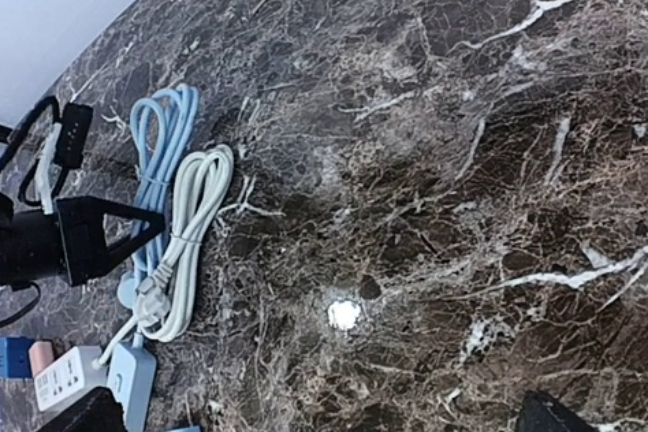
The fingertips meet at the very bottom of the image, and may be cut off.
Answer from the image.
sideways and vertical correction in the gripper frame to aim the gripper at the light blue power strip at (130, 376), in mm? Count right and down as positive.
(-176, 239)

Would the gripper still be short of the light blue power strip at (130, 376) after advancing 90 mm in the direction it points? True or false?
true

